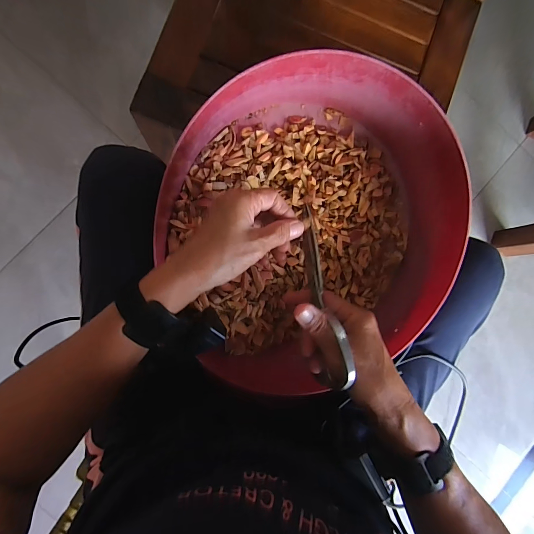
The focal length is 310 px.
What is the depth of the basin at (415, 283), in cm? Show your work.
Edge pixels: (311, 49), (311, 395)
Physical span: about 42.6 cm
Span in the image = 395 - 49 = 346 px
Depth = focal length * physical span / span in the image = 310 * 42.6 / 346 = 38.2 cm
